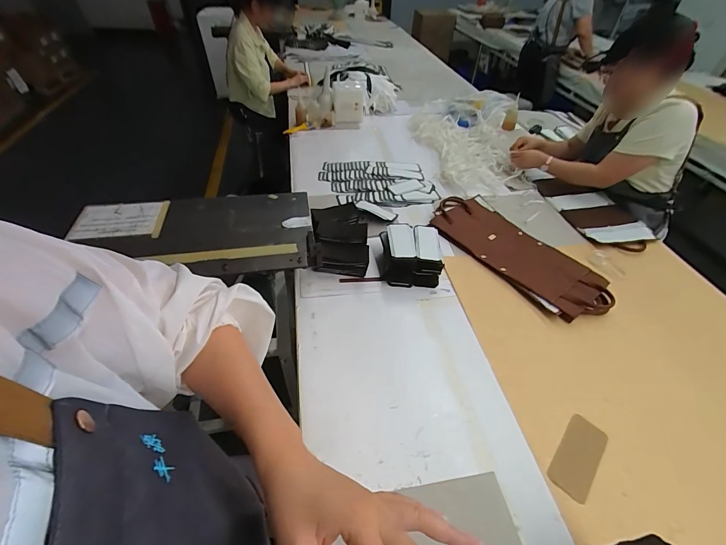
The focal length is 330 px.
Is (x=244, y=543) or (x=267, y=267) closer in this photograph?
(x=244, y=543)

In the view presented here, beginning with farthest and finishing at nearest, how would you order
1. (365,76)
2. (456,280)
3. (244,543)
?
(365,76), (456,280), (244,543)

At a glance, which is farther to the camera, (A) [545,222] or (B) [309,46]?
(B) [309,46]

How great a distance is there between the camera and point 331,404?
2.360 ft

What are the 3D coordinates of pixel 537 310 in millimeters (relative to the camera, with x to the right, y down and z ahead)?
(473, 103, 888)

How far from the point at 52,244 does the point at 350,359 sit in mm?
624

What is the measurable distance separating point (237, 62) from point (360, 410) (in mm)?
1758

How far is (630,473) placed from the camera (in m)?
0.638

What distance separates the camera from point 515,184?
51.72 inches

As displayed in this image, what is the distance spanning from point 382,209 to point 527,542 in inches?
37.27

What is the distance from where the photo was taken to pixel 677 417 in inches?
28.14

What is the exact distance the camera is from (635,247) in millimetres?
1065

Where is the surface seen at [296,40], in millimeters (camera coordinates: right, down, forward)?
(-444, -1541, 2178)

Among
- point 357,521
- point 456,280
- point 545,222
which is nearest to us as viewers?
point 357,521

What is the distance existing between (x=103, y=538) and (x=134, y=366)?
0.473 ft

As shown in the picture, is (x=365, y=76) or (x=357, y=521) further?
(x=365, y=76)

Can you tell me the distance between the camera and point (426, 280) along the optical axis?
36.72 inches

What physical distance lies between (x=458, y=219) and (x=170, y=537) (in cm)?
108.0

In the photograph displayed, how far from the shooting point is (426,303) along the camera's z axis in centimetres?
89.6

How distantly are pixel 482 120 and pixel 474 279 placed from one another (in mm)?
1011

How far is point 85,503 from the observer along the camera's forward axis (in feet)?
0.553

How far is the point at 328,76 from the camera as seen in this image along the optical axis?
1.639 meters

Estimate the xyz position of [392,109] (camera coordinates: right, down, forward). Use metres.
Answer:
(0.148, -0.814, 1.644)
